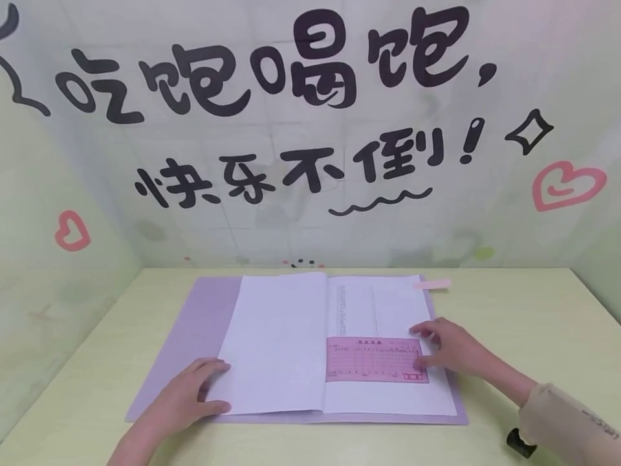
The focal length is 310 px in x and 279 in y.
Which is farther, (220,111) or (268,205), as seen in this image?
(268,205)

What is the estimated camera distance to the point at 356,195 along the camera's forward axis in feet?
1.943

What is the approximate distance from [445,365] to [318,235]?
35.7cm

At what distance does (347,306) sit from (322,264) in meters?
0.148

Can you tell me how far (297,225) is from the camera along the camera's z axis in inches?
25.71

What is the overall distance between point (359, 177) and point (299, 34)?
0.256 metres

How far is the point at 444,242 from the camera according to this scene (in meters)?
0.651

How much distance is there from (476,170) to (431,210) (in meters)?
0.116

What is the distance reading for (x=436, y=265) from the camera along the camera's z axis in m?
0.695

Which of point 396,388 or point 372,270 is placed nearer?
point 396,388

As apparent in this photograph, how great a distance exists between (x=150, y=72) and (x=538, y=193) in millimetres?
687

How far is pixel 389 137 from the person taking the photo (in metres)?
0.508

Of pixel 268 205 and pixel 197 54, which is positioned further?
pixel 268 205

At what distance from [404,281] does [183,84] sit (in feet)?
1.852

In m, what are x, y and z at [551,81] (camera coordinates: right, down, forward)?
(0.355, -0.247, 0.430)

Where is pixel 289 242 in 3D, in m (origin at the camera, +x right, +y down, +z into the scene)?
(-0.045, 0.023, 0.687)

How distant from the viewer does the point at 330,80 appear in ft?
1.465

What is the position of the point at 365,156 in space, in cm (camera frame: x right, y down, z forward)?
(9.6, -14.8, 53.3)

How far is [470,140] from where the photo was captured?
50.0 cm

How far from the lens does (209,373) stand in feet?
1.594

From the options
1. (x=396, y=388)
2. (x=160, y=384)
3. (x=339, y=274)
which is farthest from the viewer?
(x=339, y=274)

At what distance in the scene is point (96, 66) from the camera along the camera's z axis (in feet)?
1.518

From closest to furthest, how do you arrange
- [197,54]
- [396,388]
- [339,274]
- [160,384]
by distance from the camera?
[197,54] → [396,388] → [160,384] → [339,274]
